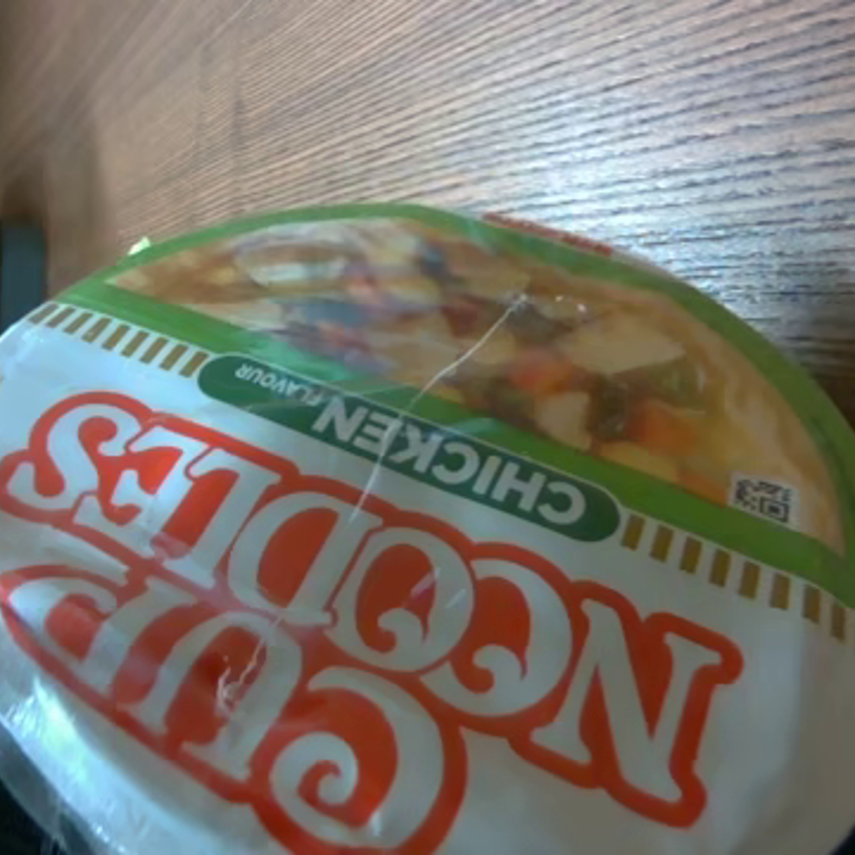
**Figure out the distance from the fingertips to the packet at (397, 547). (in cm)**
Around 3.3 cm.

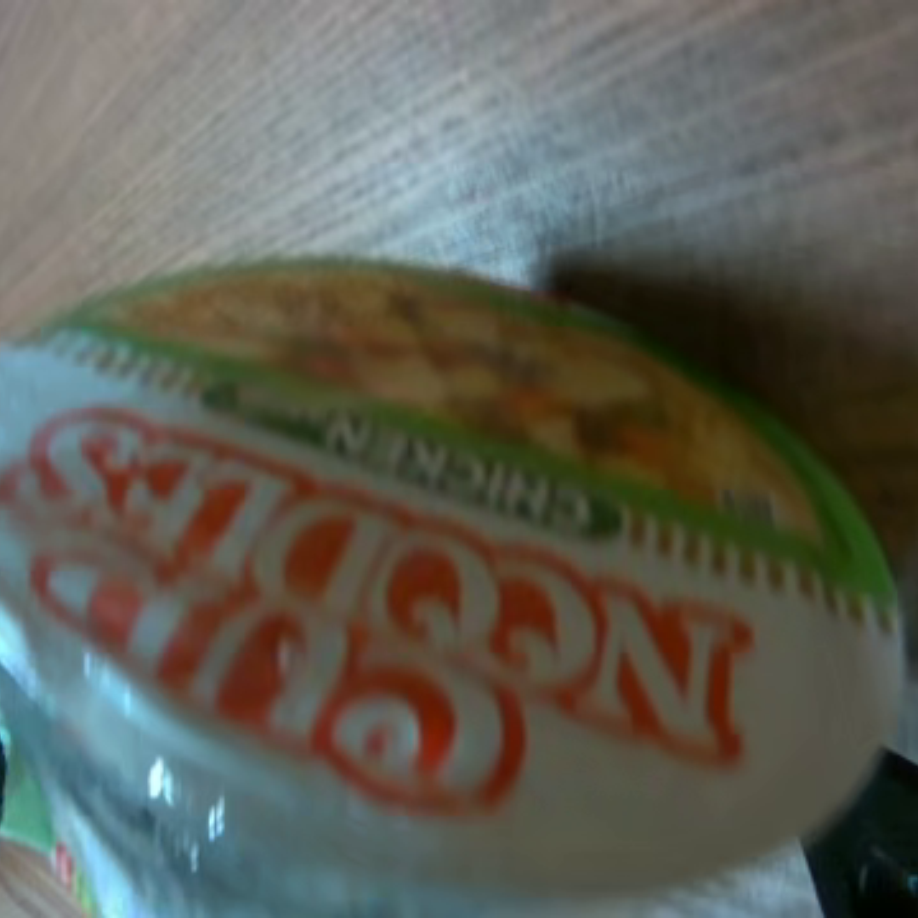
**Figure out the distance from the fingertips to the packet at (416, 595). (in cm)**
Around 3.4 cm.

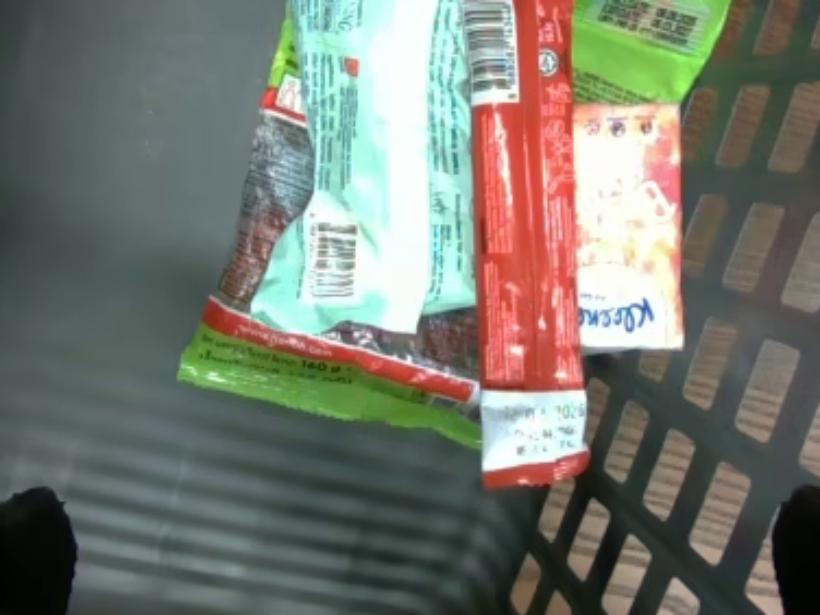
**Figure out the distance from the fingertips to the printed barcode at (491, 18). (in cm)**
Around 15.0 cm.

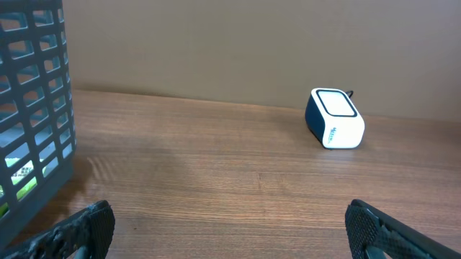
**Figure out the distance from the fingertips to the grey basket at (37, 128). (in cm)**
Around 26.2 cm.

